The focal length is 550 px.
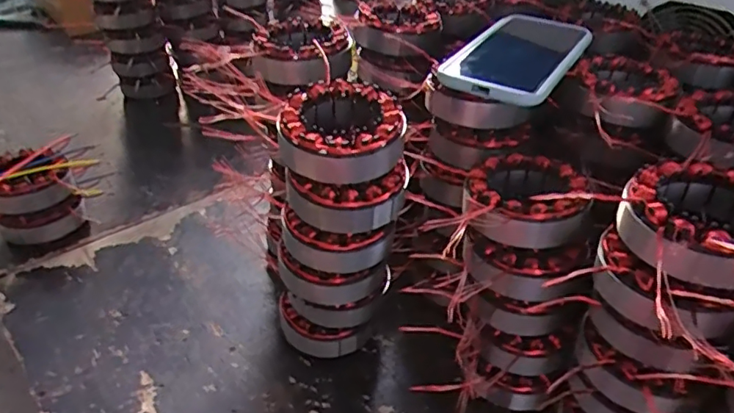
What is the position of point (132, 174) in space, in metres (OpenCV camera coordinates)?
(-0.325, -0.044, 0.756)

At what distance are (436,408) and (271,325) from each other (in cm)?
17.1

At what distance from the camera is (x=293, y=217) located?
405 millimetres

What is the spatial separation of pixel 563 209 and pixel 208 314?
1.127 feet

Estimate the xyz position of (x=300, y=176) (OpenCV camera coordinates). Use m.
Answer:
(-0.045, -0.020, 0.373)

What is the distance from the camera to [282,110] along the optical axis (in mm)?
375

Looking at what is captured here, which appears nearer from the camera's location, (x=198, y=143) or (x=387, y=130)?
(x=387, y=130)

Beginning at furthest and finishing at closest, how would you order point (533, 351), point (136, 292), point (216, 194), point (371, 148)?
1. point (216, 194)
2. point (136, 292)
3. point (533, 351)
4. point (371, 148)

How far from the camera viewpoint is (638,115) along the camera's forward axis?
0.428 meters

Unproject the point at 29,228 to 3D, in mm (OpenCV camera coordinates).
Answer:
(-362, 23, 587)

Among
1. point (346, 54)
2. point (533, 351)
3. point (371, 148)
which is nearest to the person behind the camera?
point (371, 148)

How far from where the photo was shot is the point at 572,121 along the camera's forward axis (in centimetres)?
47.6

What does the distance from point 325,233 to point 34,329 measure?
0.317 metres

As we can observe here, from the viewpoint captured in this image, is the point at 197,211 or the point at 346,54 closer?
the point at 346,54

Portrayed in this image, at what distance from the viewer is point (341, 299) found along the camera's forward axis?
1.399 ft

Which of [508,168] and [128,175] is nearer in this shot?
[508,168]

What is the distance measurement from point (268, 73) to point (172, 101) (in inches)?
21.55

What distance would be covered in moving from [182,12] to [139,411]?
2.119ft

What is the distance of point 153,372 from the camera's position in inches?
18.52

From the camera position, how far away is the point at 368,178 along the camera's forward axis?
36.8cm

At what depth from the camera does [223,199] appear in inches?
25.79

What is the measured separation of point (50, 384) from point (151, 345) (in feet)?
0.272

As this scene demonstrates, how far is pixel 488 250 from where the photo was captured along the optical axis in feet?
1.271
